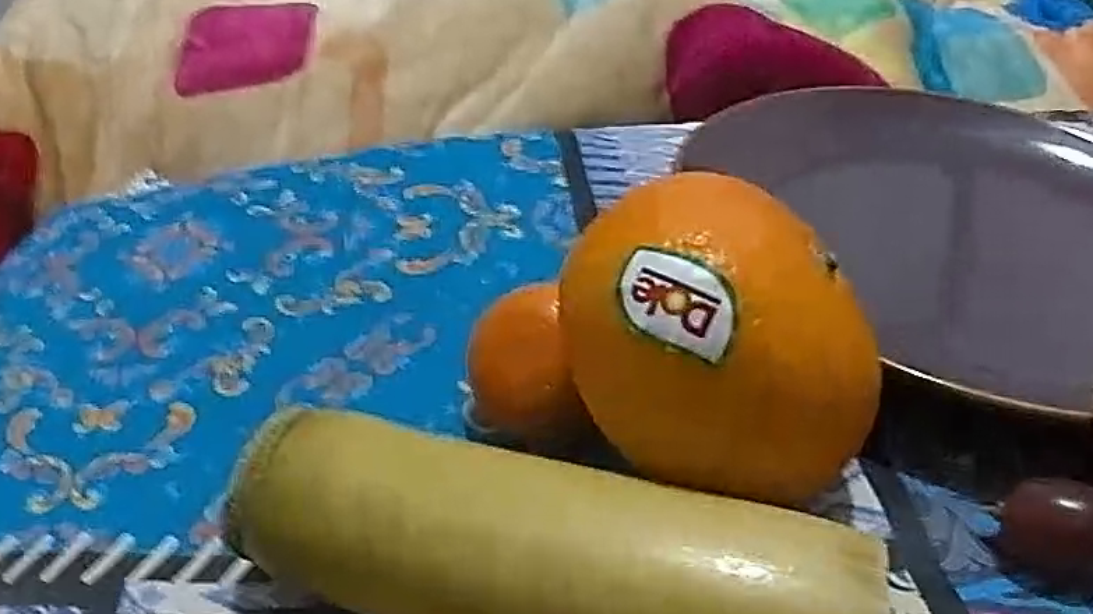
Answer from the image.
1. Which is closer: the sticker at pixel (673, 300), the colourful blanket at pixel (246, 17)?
The sticker.
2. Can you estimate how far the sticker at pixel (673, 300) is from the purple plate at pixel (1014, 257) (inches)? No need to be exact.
Approximately 6 inches.
